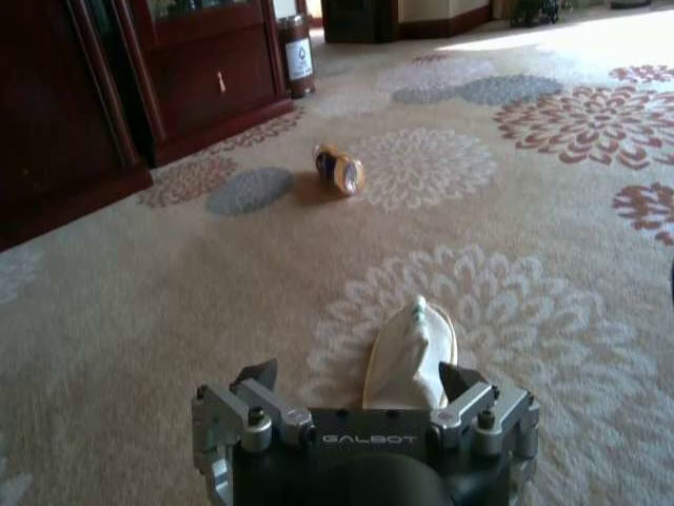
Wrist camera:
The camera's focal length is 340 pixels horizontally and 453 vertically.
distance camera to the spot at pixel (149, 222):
880 millimeters
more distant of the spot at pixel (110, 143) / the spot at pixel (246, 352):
The spot at pixel (110, 143)
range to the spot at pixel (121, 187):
1029 millimeters
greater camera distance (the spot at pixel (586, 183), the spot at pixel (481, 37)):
The spot at pixel (481, 37)
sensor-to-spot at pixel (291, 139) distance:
1212 millimeters
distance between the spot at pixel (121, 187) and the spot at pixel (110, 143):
97 millimeters
